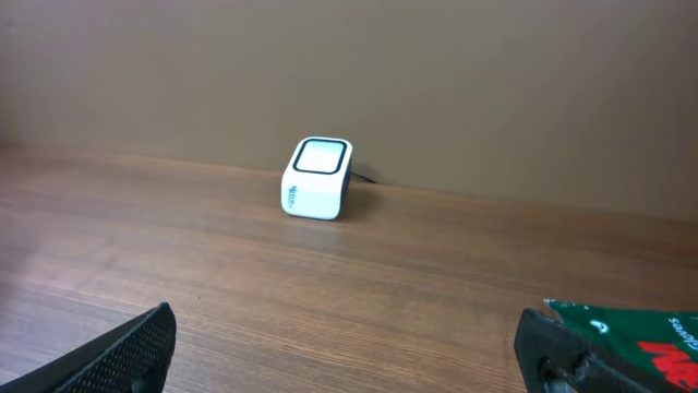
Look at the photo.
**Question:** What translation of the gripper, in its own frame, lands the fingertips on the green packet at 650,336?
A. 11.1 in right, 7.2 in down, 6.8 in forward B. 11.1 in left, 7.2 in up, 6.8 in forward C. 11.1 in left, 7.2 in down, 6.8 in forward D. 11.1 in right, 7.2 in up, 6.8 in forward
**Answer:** A

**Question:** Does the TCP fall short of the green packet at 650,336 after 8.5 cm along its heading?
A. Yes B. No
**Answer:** A

